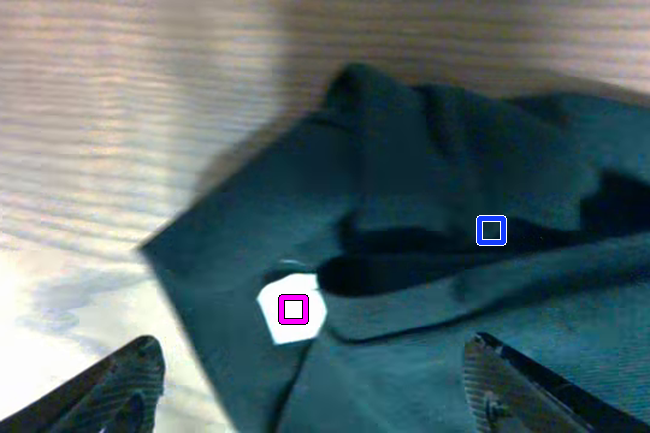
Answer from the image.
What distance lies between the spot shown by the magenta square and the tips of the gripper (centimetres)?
7.4

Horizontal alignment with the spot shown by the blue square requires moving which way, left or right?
right

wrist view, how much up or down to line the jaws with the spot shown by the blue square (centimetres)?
up 0.9

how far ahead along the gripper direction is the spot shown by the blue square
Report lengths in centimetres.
4.9

